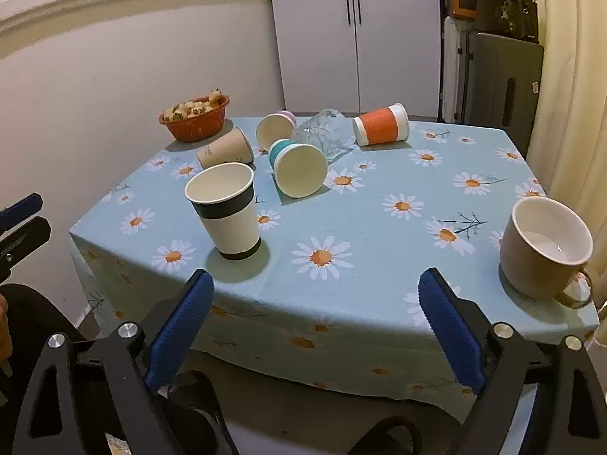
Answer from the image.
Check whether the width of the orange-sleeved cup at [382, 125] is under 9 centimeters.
Yes
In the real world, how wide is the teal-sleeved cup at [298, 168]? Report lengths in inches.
3.1 inches
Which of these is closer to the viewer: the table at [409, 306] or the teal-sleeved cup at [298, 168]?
The table
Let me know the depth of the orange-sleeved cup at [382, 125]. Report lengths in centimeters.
47.5 centimeters
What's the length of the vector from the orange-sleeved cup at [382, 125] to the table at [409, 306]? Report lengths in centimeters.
33.0 centimeters
